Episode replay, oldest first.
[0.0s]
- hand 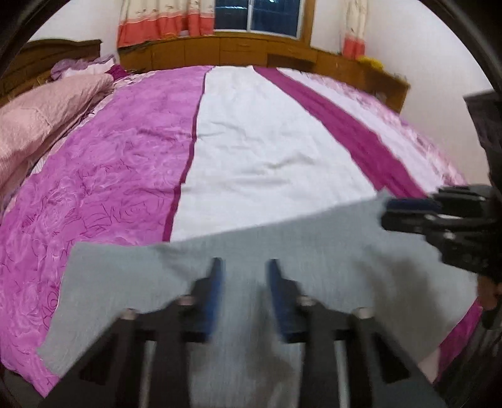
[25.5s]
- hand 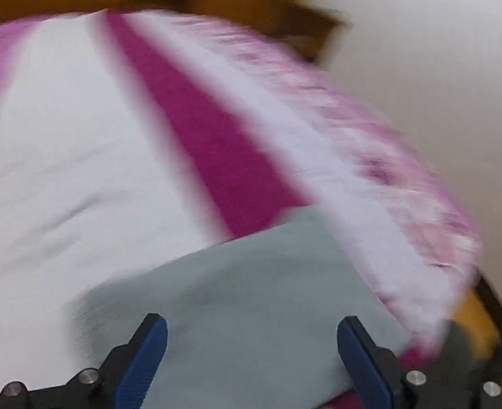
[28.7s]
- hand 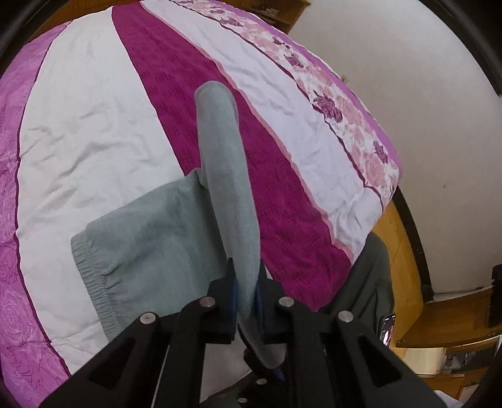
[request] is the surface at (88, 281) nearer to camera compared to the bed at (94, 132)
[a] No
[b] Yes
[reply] [b] Yes
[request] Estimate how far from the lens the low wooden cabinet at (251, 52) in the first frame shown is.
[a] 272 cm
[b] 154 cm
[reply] [b] 154 cm
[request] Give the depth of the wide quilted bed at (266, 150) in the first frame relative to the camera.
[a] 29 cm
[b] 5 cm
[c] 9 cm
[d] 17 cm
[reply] [a] 29 cm
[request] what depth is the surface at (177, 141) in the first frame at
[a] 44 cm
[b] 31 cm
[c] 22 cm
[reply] [b] 31 cm
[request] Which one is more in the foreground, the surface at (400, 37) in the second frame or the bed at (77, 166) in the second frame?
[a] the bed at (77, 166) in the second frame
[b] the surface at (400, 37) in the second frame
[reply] [a] the bed at (77, 166) in the second frame
